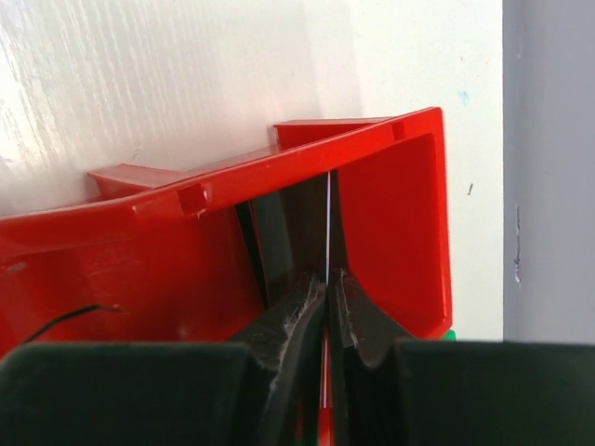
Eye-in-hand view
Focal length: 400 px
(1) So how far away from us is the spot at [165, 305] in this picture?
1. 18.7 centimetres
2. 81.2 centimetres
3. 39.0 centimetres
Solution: 1.
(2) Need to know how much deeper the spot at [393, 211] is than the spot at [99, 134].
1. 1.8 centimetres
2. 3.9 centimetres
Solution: 2.
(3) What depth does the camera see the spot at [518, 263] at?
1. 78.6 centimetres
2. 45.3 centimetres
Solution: 2.
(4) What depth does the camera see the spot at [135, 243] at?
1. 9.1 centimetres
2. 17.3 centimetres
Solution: 2.
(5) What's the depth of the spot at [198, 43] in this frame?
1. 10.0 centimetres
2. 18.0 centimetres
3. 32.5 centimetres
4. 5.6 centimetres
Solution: 2.
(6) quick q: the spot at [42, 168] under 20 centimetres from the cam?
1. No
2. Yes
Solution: 2.
